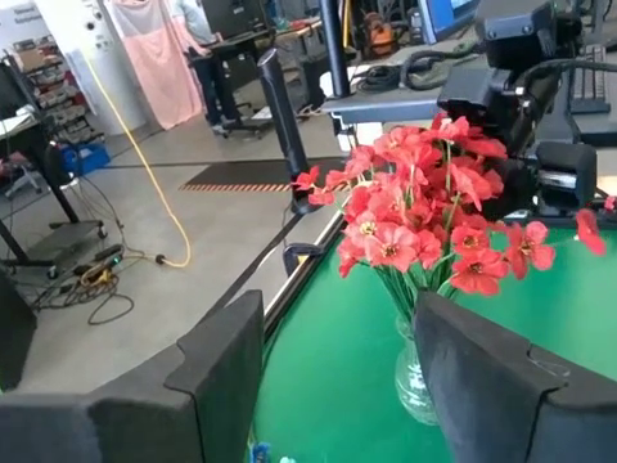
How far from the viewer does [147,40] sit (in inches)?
211.34

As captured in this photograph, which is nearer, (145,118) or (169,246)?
(169,246)

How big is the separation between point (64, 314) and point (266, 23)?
3351 millimetres

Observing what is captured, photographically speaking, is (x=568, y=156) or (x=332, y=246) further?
(x=332, y=246)

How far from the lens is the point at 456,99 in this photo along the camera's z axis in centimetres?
34.8

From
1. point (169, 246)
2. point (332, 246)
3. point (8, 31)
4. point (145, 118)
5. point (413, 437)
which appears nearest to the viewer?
point (413, 437)

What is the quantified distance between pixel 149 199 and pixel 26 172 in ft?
7.81

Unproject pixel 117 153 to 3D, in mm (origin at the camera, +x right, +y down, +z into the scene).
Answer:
(-2529, -1027, 5454)

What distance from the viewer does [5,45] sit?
4.83m

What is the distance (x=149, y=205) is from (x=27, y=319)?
1510 mm

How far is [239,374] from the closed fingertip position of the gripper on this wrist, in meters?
0.04

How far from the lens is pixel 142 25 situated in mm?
5303

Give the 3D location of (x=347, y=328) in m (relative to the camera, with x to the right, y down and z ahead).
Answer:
(0.057, 0.143, 0.611)

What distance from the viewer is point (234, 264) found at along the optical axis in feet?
8.24

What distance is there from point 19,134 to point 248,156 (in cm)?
189.8

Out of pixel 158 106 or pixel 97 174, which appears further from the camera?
pixel 158 106

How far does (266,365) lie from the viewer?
590 millimetres

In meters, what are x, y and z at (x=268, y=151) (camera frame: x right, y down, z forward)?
(-0.399, -0.783, 4.072)

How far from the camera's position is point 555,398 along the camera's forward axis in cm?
5.7

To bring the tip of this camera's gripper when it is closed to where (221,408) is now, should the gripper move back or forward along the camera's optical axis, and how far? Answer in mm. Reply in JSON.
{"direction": "back", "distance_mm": 41}

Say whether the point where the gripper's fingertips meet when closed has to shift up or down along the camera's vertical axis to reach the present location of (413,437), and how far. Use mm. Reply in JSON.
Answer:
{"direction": "down", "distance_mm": 203}

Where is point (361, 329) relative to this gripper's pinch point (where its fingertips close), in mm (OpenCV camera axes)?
(68, 122, 491)

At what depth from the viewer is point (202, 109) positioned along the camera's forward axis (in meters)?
6.03

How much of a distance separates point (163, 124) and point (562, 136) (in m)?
5.88

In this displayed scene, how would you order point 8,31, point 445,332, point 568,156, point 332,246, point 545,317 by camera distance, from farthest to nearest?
point 8,31
point 332,246
point 545,317
point 568,156
point 445,332

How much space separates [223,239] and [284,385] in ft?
7.66

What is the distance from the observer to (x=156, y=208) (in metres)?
3.56
